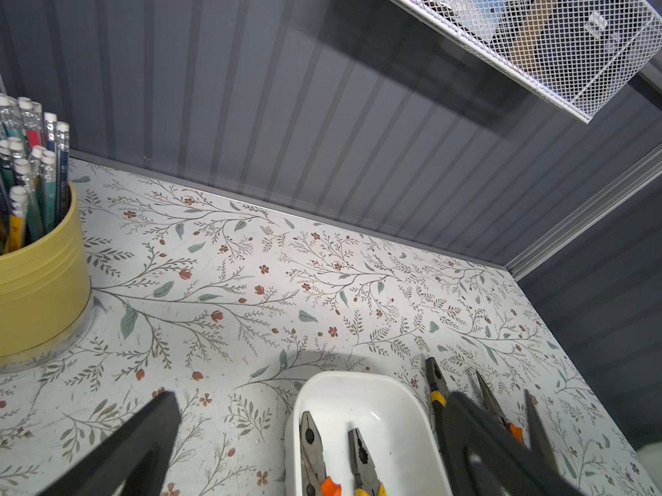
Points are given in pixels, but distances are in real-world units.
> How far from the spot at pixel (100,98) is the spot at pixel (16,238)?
14.2 inches.
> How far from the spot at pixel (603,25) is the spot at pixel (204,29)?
19.9 inches.
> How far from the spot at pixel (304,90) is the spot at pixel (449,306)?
19.0 inches.
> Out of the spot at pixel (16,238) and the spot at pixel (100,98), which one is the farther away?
The spot at pixel (100,98).
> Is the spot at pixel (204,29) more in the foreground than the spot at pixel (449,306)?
Yes.
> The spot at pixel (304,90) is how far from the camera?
17.9 inches.
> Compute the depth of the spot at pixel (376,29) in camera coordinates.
16.4 inches.
